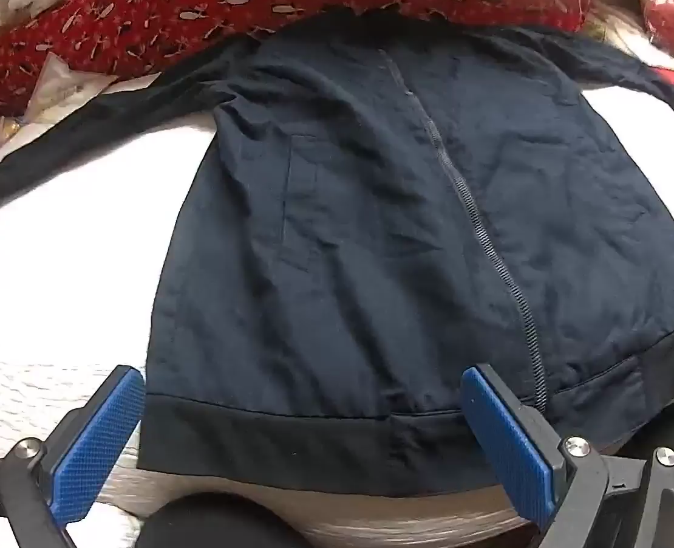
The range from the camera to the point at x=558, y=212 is 25.8 cm.
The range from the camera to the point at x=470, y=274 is 21.9 cm.
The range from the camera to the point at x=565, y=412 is 19.0 cm.
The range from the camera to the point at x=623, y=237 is 24.0 cm.
